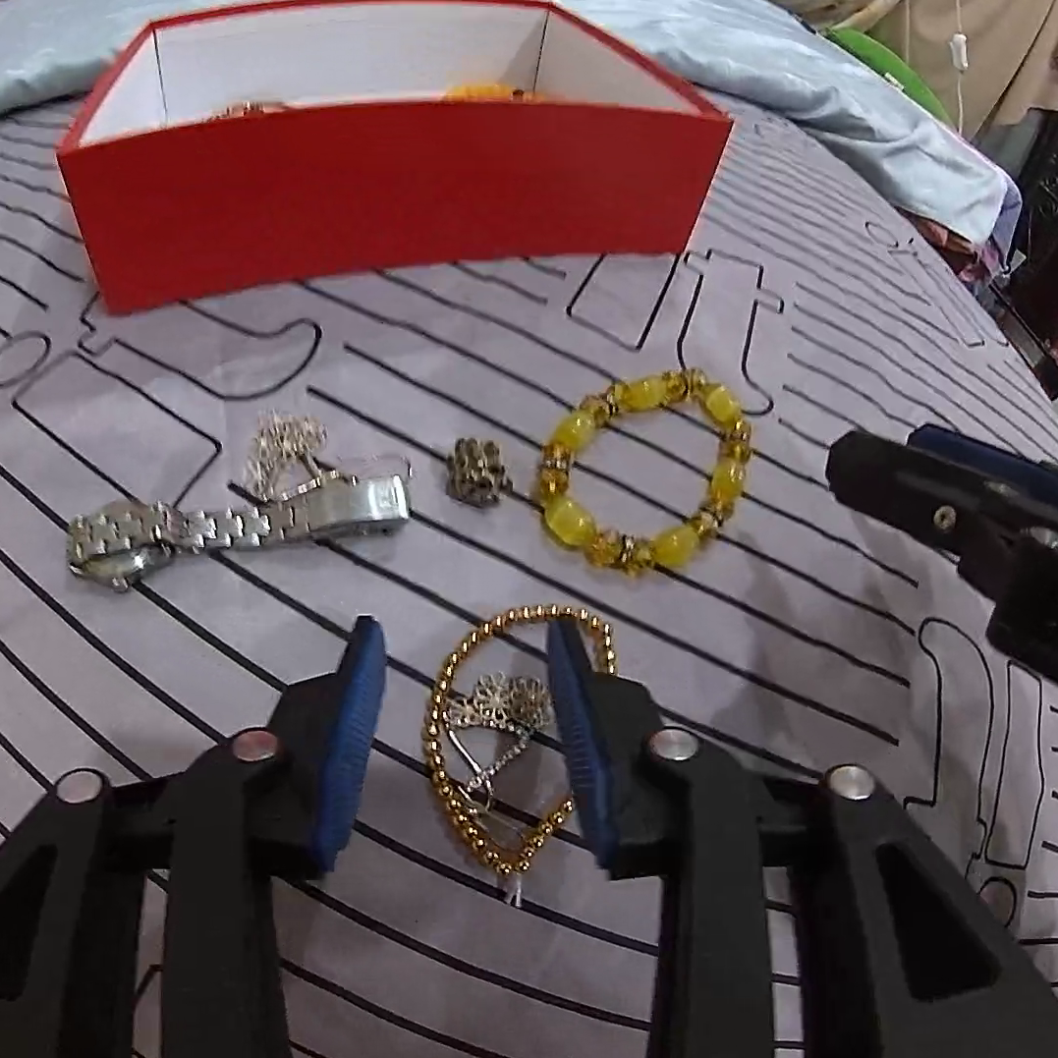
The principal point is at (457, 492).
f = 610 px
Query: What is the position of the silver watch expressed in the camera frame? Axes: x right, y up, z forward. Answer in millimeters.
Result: (-59, -12, 144)
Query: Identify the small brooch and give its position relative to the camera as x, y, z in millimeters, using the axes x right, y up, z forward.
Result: (4, 0, 151)
